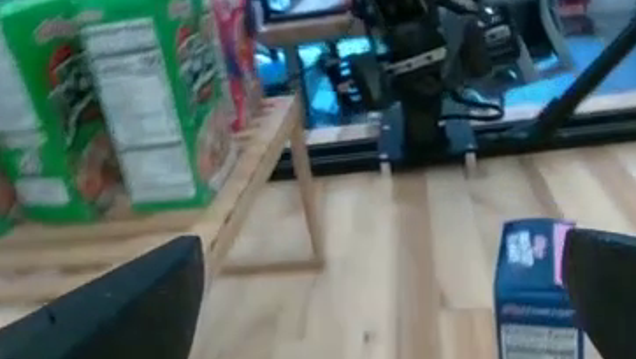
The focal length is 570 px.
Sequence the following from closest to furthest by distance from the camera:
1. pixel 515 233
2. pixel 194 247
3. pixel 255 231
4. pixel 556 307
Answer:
1. pixel 194 247
2. pixel 556 307
3. pixel 515 233
4. pixel 255 231

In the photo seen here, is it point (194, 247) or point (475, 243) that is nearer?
point (194, 247)

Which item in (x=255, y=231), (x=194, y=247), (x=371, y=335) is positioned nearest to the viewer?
(x=194, y=247)

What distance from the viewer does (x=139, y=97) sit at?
0.301 metres

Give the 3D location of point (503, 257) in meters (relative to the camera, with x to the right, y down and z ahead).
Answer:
(0.100, 0.042, 0.305)

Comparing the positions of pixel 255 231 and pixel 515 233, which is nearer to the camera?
pixel 515 233

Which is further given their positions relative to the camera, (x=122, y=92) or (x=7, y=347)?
(x=122, y=92)

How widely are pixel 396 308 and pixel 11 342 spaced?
0.438m

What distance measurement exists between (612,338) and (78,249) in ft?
0.870

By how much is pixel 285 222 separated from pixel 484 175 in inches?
9.73

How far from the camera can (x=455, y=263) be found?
1.746ft

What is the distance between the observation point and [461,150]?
0.719 metres

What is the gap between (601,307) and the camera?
0.305 ft

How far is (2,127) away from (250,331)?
262mm

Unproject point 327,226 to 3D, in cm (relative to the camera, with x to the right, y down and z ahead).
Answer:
(1.1, 5.1, 63.6)

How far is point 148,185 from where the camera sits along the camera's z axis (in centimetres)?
32.1

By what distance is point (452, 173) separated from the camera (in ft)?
2.319

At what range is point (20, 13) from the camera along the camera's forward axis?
0.290 m

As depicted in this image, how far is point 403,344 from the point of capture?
0.445m

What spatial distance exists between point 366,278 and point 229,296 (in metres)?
0.130

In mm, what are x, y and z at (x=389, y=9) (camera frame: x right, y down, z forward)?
(75, -178, 590)

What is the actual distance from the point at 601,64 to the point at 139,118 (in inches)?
23.62

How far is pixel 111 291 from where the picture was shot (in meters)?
0.083
